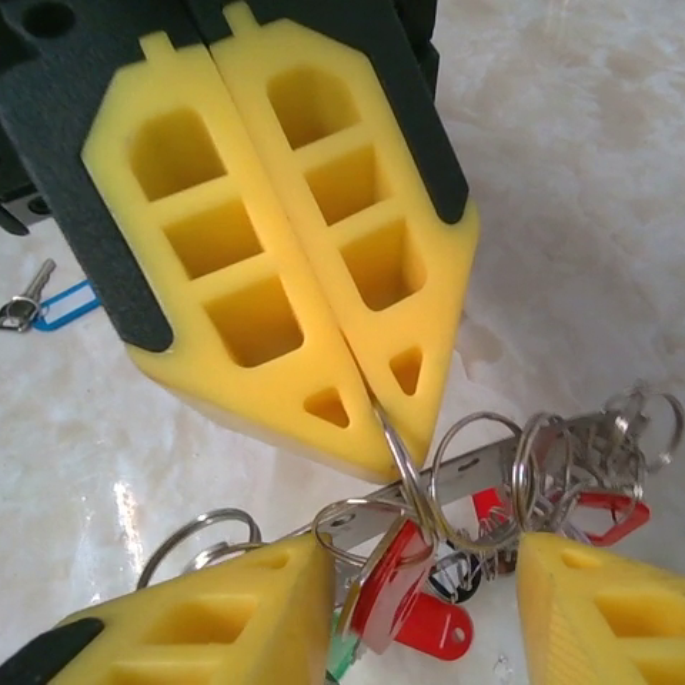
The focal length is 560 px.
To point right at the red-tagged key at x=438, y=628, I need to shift 0.6 cm right and 12.9 cm down.
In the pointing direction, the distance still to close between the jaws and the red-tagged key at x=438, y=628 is 8.6 cm.
